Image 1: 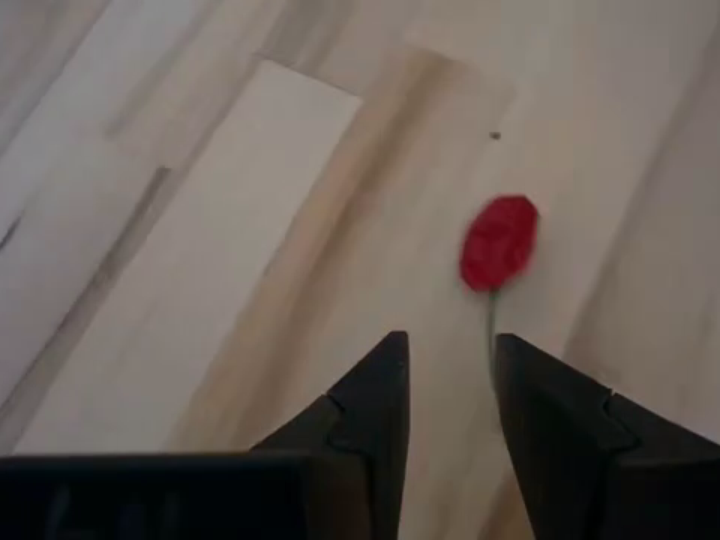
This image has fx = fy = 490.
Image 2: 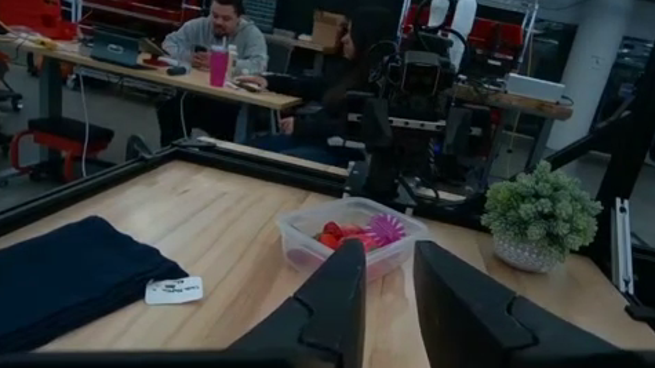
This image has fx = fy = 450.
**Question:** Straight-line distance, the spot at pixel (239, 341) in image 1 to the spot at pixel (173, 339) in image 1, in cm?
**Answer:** 2.2 cm

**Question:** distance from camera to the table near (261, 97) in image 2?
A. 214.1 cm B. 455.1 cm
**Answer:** A. 214.1 cm

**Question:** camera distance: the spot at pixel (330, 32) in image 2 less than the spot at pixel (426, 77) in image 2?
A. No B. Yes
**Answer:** A. No

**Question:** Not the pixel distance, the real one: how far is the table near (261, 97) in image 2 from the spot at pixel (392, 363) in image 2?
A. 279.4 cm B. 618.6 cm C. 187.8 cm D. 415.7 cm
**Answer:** C. 187.8 cm

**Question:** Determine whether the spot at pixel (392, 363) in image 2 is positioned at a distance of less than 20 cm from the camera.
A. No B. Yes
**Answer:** A. No

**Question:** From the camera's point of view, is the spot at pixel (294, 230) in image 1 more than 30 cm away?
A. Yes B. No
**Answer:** B. No

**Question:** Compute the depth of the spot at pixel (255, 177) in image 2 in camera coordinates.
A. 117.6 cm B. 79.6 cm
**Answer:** B. 79.6 cm

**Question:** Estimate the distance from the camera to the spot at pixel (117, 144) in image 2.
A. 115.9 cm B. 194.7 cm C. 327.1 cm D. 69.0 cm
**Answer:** C. 327.1 cm

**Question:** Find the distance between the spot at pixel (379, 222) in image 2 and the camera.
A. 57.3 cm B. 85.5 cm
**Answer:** A. 57.3 cm

